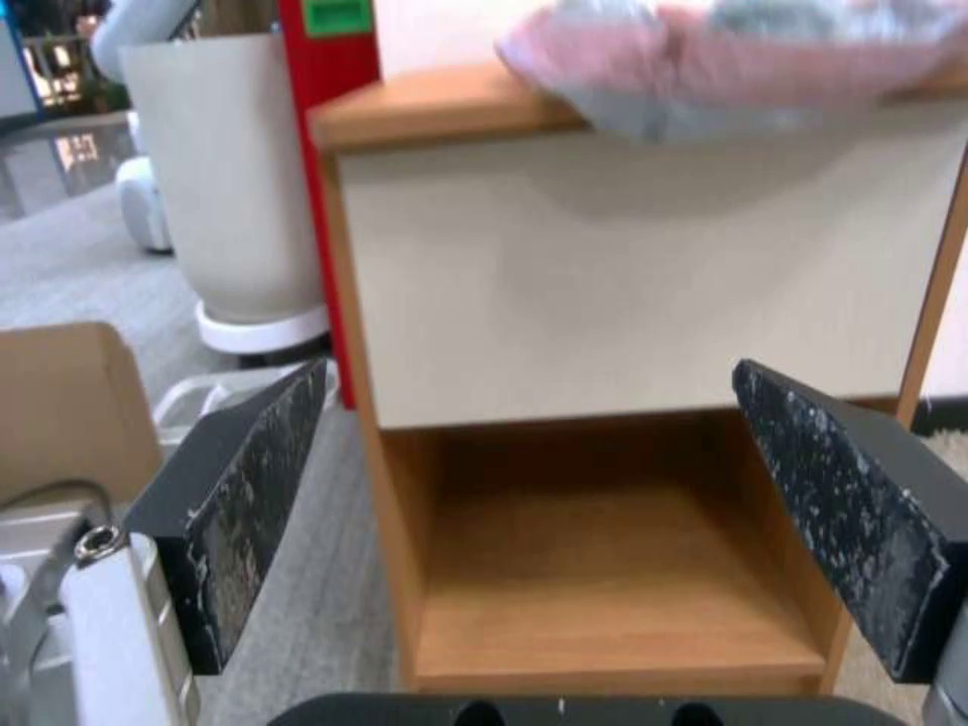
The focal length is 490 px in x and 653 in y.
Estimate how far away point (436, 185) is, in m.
0.282
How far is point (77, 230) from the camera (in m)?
2.102
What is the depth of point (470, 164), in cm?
27.7
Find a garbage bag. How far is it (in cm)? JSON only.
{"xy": [727, 54], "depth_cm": 22.1}
